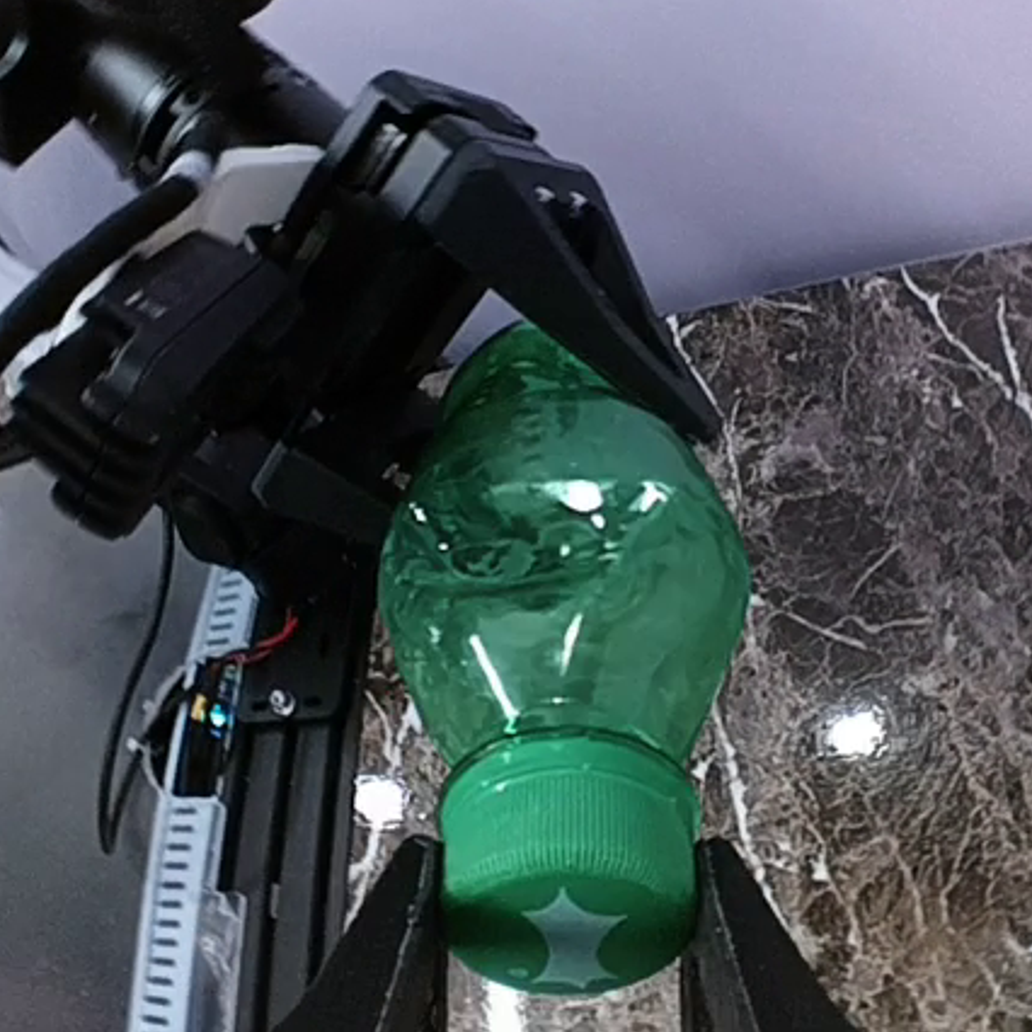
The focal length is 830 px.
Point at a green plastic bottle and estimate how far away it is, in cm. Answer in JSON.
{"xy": [565, 580], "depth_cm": 11.3}
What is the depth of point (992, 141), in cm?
48.9
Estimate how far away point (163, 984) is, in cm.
33.1
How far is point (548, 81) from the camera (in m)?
0.464
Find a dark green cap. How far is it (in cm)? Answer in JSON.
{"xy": [570, 829], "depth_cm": 8.2}
